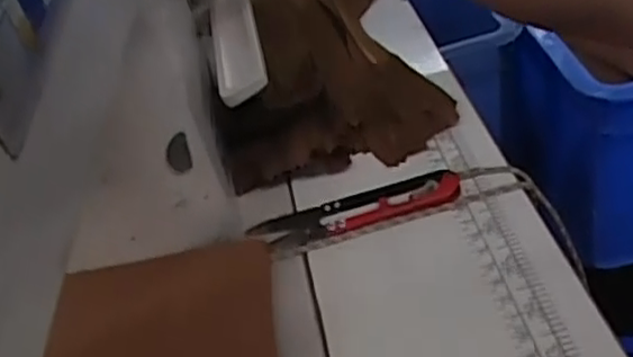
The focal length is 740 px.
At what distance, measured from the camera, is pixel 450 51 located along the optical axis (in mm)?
605

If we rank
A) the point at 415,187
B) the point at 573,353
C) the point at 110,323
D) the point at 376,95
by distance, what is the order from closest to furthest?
1. the point at 573,353
2. the point at 110,323
3. the point at 415,187
4. the point at 376,95

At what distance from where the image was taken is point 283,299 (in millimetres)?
334

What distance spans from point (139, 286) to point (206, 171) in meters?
0.06

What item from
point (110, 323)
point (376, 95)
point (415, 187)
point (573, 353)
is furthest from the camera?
point (376, 95)

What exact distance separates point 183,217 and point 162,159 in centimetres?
3.3

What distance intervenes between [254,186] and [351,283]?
0.09 metres

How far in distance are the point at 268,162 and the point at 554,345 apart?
0.17m

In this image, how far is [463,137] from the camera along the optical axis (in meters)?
0.40

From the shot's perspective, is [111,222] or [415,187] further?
[415,187]

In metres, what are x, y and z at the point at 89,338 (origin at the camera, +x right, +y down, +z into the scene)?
(-0.095, 0.067, 0.315)

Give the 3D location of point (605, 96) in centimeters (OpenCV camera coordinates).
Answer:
(20.1, -5.7, 51.3)

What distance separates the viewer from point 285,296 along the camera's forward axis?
0.34 m

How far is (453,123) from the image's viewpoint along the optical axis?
1.344 ft

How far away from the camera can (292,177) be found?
39.6cm

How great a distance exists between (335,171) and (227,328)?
114 millimetres

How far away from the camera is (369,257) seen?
34.6cm

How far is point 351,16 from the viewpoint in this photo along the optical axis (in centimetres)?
50.0

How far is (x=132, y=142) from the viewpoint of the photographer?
1.013 feet

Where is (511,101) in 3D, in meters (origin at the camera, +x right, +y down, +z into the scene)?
(0.157, -0.062, 0.598)

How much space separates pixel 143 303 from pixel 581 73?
1.126 ft

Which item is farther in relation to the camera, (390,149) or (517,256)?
(390,149)

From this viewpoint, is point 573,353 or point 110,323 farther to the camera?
point 110,323
